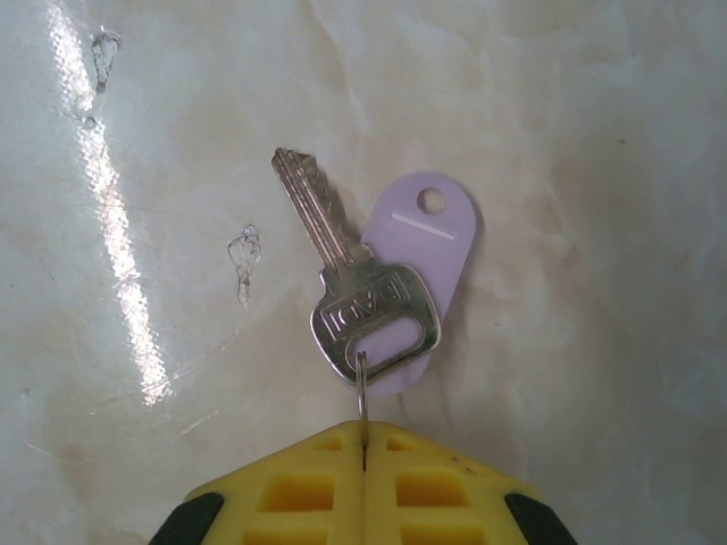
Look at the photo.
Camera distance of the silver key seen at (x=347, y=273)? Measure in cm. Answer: 9.9
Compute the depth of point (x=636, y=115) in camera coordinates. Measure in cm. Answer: 9.8
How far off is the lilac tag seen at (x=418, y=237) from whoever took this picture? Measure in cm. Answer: 10.0
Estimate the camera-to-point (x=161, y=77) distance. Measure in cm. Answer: 9.6
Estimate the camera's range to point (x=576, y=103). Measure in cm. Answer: 9.7
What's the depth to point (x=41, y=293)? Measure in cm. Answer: 10.0
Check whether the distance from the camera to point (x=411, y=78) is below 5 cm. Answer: no
